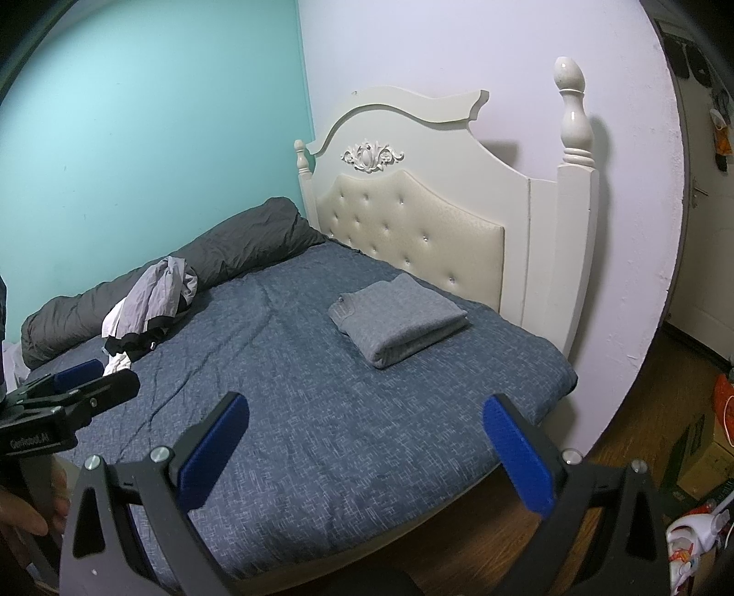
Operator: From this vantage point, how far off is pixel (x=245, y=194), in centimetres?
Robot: 130.4 cm.
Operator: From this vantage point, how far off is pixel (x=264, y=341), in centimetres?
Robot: 73.9 cm.
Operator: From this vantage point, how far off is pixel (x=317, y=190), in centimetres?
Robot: 129.3 cm.
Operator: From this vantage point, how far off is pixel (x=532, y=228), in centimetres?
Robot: 46.9 cm.
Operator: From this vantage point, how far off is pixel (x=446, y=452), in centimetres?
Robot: 36.9 cm.
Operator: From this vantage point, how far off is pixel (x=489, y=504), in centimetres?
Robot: 64.8 cm.
